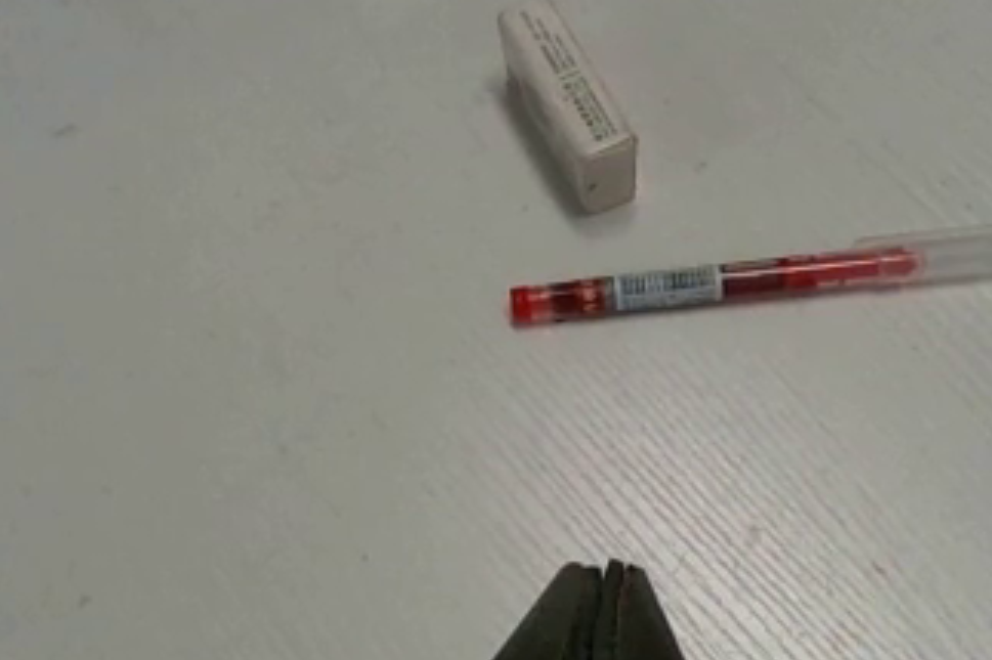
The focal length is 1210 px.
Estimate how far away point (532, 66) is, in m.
0.330
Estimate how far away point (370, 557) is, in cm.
31.0
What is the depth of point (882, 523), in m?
0.316
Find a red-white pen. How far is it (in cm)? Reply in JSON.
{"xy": [972, 253], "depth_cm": 33.9}
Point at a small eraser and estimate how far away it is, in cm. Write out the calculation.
Pixel: (581, 124)
Edges: (518, 7), (623, 201)
Span in pixels = √((623 - 518)² + (201 - 7)²) = 221 px
True span ≈ 6.1 cm
Distance = focal length · true span / span in pixels = 1210 · 6.1 / 221 = 33.4 cm
